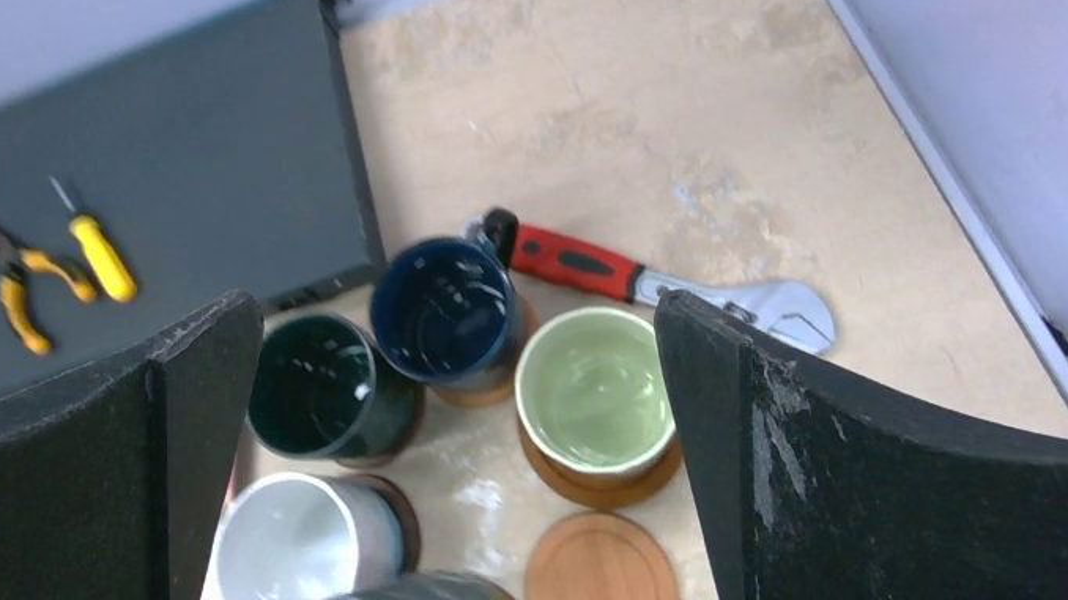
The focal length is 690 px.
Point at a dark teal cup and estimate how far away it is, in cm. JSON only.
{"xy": [445, 307], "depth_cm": 48.0}
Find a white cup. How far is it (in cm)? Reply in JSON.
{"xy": [306, 545], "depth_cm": 45.5}
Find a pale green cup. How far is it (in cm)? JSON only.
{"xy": [593, 402], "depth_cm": 44.8}
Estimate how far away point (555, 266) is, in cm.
47.8
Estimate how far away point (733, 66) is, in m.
0.518
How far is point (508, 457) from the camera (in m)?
0.455
